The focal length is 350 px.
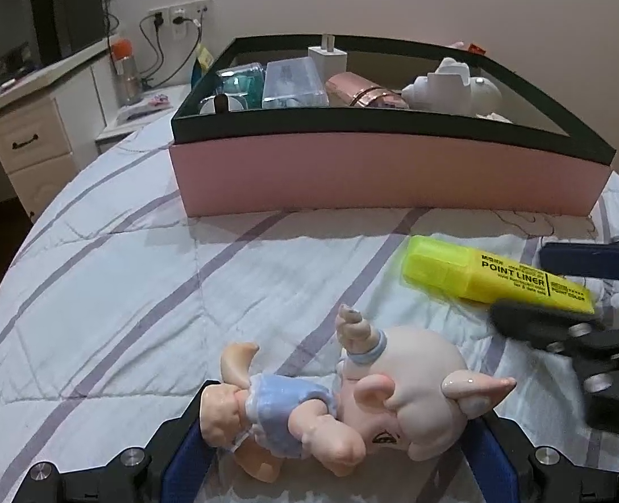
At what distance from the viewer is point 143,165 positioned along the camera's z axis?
0.738 ft

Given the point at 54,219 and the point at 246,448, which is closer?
the point at 246,448

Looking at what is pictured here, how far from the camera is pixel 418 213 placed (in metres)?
0.186

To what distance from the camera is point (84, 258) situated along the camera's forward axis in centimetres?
16.0

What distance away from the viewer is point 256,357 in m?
0.123

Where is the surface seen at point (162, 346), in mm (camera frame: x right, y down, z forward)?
(-58, 35, 125)

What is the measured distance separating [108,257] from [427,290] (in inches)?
6.18

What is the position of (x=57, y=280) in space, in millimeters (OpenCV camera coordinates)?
(-133, 11, 149)

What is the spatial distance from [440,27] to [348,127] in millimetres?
1323

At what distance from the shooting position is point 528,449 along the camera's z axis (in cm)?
6.4

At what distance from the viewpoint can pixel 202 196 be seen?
17.7cm

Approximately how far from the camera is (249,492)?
8.7 cm

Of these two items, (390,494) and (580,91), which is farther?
(580,91)

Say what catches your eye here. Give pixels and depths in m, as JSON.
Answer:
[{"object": "pig figurine", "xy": [402, 400], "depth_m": 0.079}, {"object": "highlighter", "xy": [492, 274], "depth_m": 0.137}, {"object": "white figurine", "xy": [452, 86], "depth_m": 0.228}, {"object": "quilt", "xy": [116, 316], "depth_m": 0.134}]

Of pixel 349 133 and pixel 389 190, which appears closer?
pixel 349 133

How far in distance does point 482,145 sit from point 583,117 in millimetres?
1871

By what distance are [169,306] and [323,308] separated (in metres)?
0.065

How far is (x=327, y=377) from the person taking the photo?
0.117m
